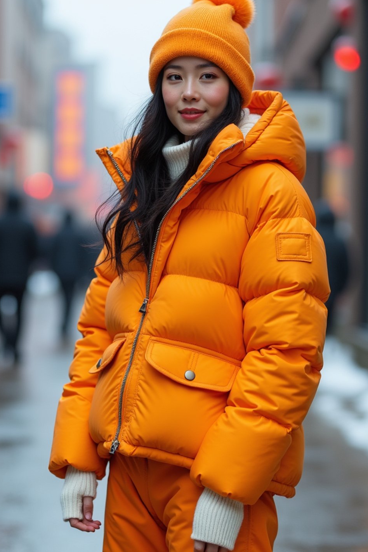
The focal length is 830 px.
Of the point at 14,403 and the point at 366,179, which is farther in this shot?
the point at 366,179

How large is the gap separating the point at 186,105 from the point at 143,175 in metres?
0.24

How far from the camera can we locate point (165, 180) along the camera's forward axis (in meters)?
2.37

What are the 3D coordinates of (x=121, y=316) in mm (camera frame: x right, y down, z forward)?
(-174, 113, 2294)

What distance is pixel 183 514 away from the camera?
2093mm

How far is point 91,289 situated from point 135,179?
0.41 m

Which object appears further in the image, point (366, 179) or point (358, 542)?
point (366, 179)

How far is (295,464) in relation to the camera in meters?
2.21

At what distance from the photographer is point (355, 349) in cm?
929

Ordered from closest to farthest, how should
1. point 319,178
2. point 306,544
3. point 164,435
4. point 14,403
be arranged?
point 164,435 → point 306,544 → point 14,403 → point 319,178

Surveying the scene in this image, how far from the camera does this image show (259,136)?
7.20 feet

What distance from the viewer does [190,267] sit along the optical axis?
219 centimetres

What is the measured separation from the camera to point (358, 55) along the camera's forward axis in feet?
32.2

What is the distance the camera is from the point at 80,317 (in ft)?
8.86

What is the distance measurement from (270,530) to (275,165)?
3.17ft

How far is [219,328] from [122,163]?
623 mm

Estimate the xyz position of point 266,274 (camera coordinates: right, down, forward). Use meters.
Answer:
(0.20, 0.00, 2.06)

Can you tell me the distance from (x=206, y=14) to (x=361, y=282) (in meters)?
7.80

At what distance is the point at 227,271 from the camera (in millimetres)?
2157

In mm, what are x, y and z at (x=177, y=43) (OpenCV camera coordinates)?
(-18, -650, 2311)

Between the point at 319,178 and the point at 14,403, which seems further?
the point at 319,178

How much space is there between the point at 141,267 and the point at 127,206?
178 millimetres

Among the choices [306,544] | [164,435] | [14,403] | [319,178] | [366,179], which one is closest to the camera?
[164,435]
